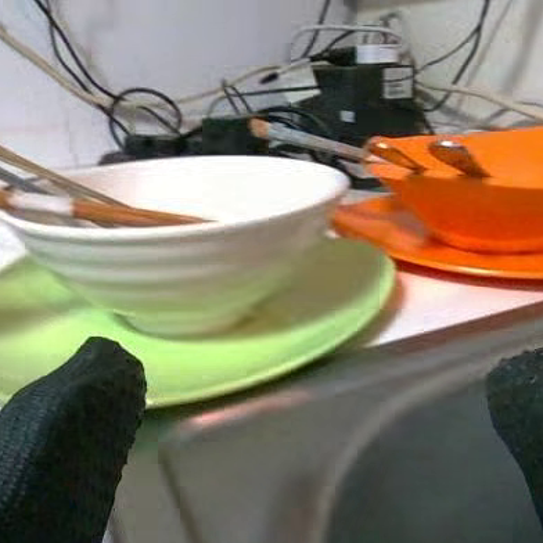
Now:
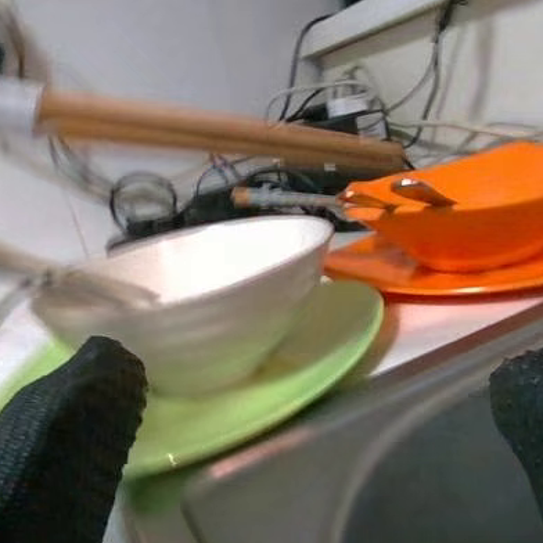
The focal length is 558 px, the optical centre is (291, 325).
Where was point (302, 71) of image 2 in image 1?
[335, 8]
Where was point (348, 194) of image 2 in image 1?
[380, 146]
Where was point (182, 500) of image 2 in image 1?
[160, 449]
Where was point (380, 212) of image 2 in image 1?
[406, 172]
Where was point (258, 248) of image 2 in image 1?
[271, 188]
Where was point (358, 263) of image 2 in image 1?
[368, 223]
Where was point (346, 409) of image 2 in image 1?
[345, 375]
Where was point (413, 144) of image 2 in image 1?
[436, 109]
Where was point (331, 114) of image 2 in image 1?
[358, 60]
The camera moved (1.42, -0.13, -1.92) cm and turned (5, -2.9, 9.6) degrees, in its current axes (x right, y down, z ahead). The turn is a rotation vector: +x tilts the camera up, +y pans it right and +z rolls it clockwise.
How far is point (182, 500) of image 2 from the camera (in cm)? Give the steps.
In image 1: (160, 449)
Lens distortion: small
Without the rotation = (160, 449) rotated by (-5, 2.9, -9.6) degrees = (213, 518)
Parallax in x = 213 − 182 = 31 px
Pixels from centre = 213 − 291 = -78 px
Depth = (focal length × move right − pixels from centre × move ahead) ÷ parallax = (558 × 1.42 − (-78) × (-1.92)) ÷ 31 = (792.36 − 149.76) ÷ 31 = 642.6 ÷ 31 = 20.7 cm
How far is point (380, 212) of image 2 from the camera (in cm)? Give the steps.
In image 1: (406, 172)
Lens distortion: small
Without the rotation = (406, 172) rotated by (-5, 2.9, -9.6) degrees = (410, 203)
Parallax in x = 410 − 380 = 30 px
Pixels from centre = 410 − 291 = 119 px
Depth = (focal length × move right − pixels from centre × move ahead) ÷ parallax = (558 × 1.42 − 119 × (-1.92)) ÷ 30 = (792.36 − (-228.48)) ÷ 30 = 1020.84 ÷ 30 = 34.0 cm
